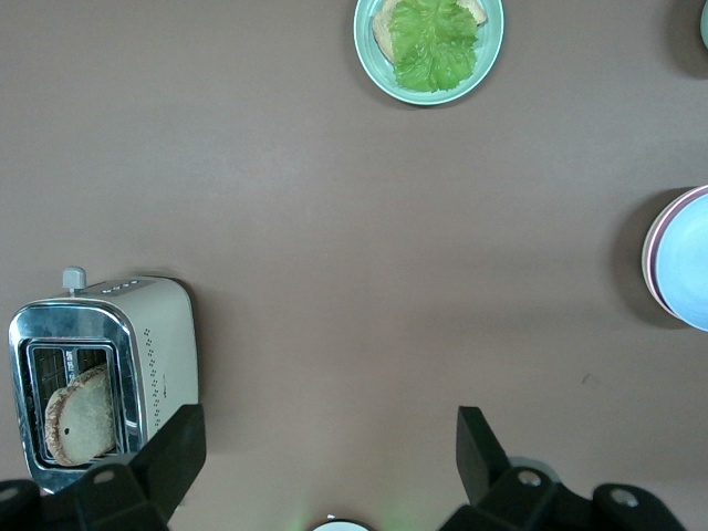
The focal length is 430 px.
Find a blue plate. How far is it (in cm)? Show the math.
Position in the image: (691, 260)
Endpoints: (681, 210), (681, 319)
Size in the image = 319 - 210 = 109 px
Actual size: about 14.8 cm
Distance = focal length * actual size / size in the image = 430 * 14.8 / 109 = 58.4 cm
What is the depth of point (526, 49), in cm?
59.0
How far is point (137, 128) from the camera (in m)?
0.625
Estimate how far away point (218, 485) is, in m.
0.711
